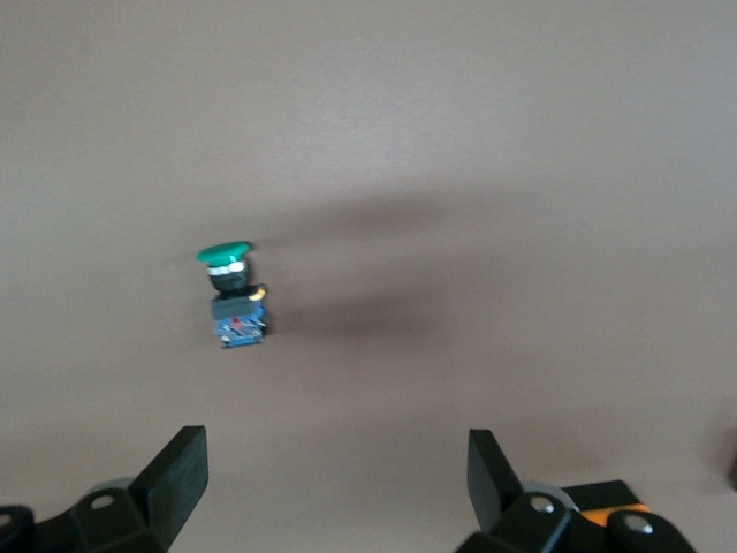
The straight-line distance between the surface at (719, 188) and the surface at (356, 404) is 34.1 centimeters.
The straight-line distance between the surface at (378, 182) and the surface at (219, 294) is 15.3 centimeters.
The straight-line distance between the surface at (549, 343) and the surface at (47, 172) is 42.9 centimeters.
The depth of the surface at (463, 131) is 33.6 centimeters.
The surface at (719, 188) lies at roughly 34.5 centimeters from the camera.
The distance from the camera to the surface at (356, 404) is 39.1 centimeters.
